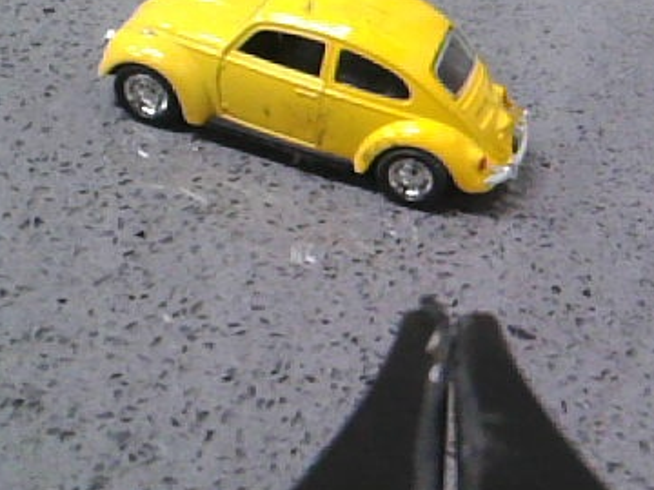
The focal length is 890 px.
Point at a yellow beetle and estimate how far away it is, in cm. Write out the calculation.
Location: (336, 64)
Edge pixels: (135, 11), (525, 134)
Apparent size = sqrt((525 - 135)^2 + (134 - 11)^2) = 409 px
Real size: about 10.3 cm
Depth = focal length * real size / apparent size = 890 * 10.3 / 409 = 22.4 cm
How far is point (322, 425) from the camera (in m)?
0.16
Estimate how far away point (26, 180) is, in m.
0.20
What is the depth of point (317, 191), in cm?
21.7
